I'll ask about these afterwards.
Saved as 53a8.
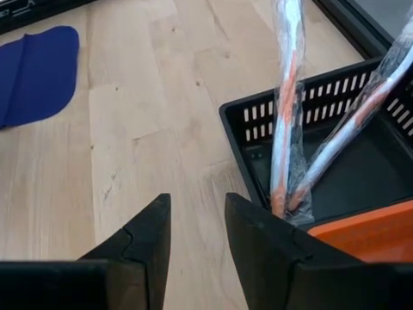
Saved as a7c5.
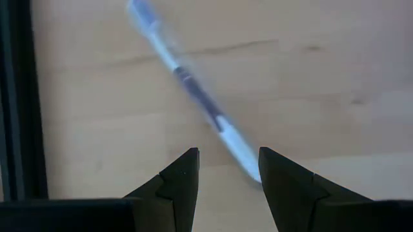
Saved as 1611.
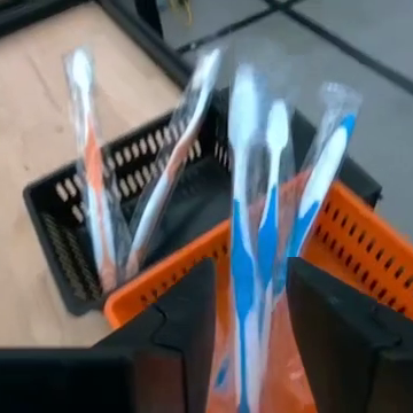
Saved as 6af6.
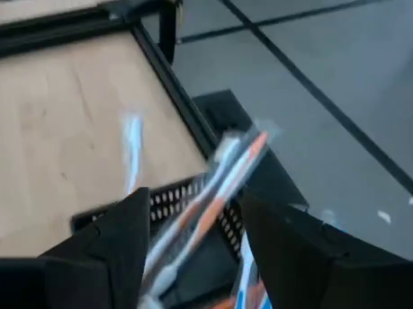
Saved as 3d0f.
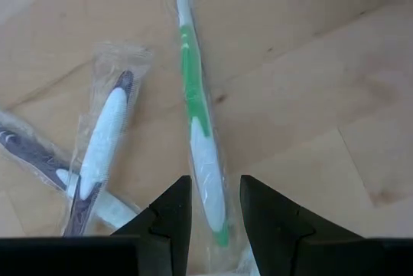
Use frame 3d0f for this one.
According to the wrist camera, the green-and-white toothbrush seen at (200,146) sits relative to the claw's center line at 0.8 centimetres up.
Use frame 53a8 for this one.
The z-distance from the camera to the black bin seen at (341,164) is 23.3 centimetres.
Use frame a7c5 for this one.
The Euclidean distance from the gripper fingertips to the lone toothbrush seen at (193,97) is 7.0 centimetres.
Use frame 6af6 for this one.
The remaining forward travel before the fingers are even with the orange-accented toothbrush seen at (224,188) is 14.8 centimetres.
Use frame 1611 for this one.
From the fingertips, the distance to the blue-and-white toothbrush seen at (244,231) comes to 9.8 centimetres.
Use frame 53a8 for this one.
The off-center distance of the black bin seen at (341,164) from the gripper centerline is 13.3 centimetres to the right.
